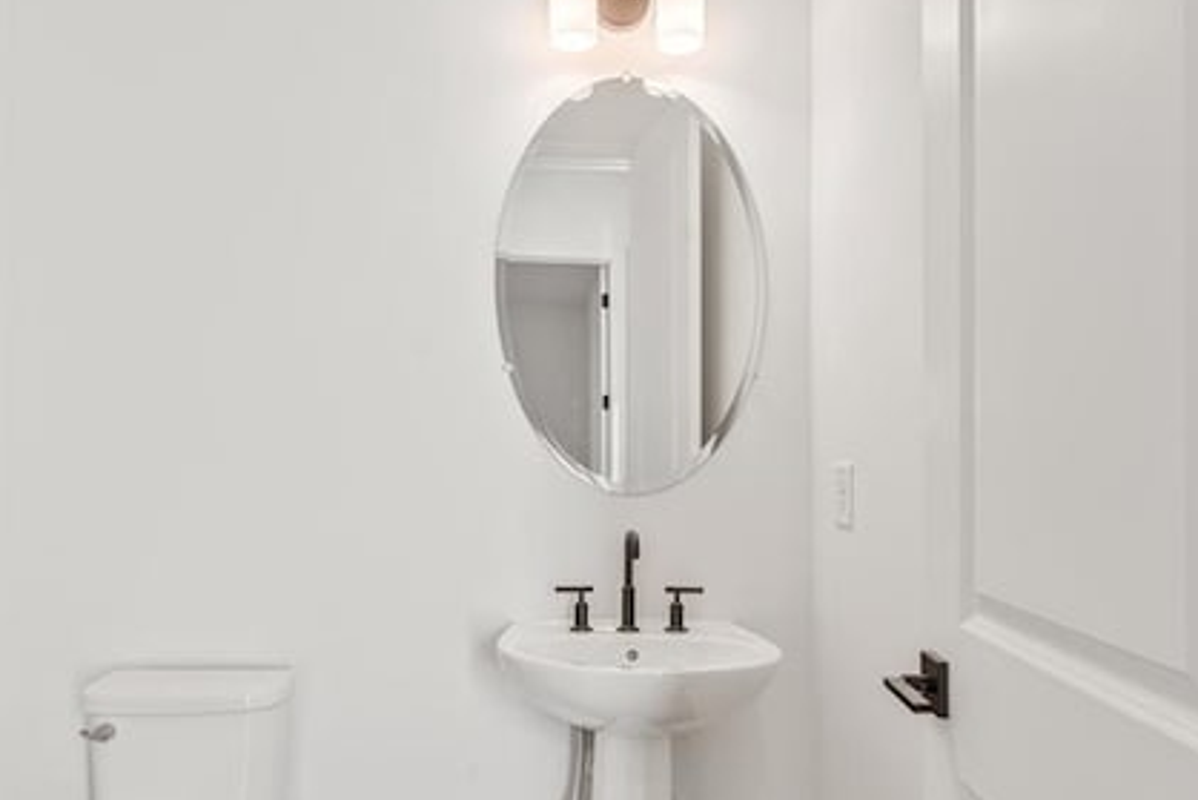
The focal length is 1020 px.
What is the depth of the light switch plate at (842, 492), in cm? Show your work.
Edge pixels: (842, 463), (842, 530)
Actual span ≈ 12.4 cm
Span in the image = 530 - 463 = 67 px
Depth = focal length · actual span / span in the image = 1020 · 12.4 / 67 = 188.8 cm
